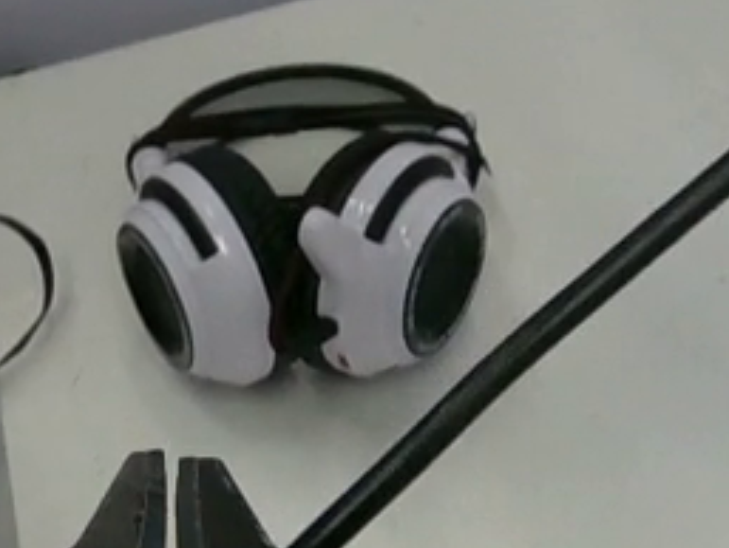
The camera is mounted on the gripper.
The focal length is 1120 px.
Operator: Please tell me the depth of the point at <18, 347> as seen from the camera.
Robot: 49.9 cm
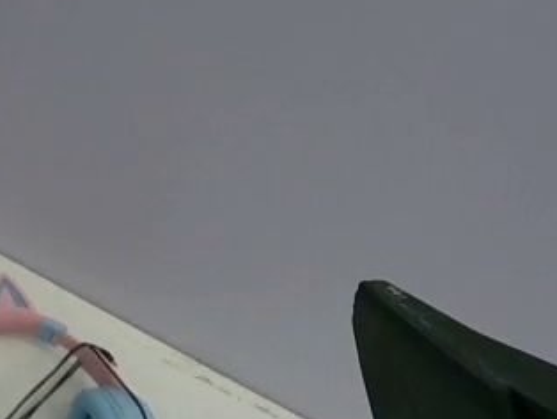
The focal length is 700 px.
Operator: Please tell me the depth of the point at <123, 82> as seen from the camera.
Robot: 51.2 cm
